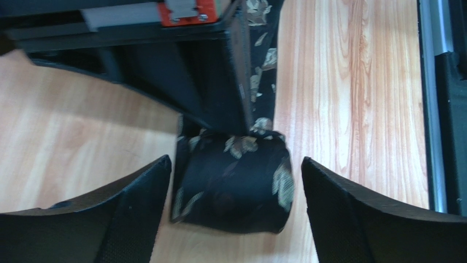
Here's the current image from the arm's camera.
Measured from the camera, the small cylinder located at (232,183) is 13.0 centimeters away.
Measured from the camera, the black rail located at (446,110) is 20.7 centimeters away.
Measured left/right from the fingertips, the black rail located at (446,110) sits 18.5 centimeters to the right.
